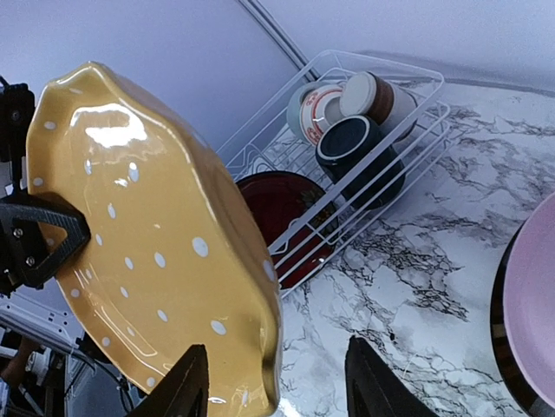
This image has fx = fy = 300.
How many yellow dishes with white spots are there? One
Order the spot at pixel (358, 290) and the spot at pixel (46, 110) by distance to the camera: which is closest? the spot at pixel (46, 110)
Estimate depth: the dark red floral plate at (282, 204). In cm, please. about 35.8 centimetres
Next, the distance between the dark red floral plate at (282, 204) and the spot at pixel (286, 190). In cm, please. about 1.9 centimetres
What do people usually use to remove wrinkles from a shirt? An iron
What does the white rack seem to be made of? Coated metal wire
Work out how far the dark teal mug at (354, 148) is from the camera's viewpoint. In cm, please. about 30.2 centimetres
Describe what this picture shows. A yellow dish with white spots is held up close to the camera, above a marble-patterned surface with a white rack of cups and dishes and a pink dish at the right.
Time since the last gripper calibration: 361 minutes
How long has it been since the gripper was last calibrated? It has been 361 minutes since the last gripper calibration.
